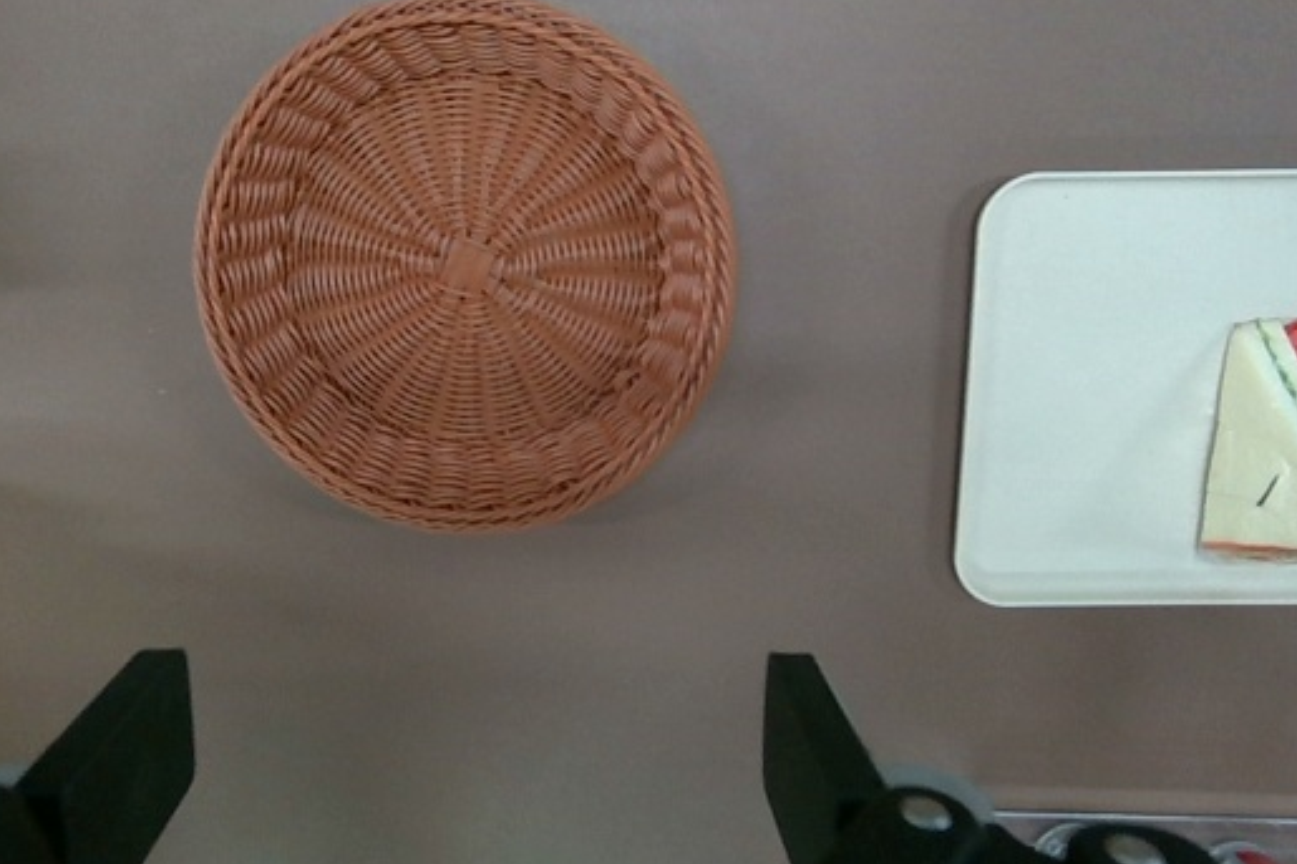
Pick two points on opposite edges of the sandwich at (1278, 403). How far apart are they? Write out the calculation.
True span ≈ 13.8 cm
Edge pixels: (1278, 318), (1278, 557)
Span in pixels = 557 - 318 = 239 px
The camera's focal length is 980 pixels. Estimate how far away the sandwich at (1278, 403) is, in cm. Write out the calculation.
Depth = focal length * true span / span in pixels = 980 * 13.8 / 239 = 56.6 cm
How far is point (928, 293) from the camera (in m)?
0.574
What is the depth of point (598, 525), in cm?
61.0
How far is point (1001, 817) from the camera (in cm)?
63.8
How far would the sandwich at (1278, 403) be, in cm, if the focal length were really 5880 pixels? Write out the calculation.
Depth = focal length * true span / span in pixels = 5880 * 13.8 / 239 = 339.5 cm
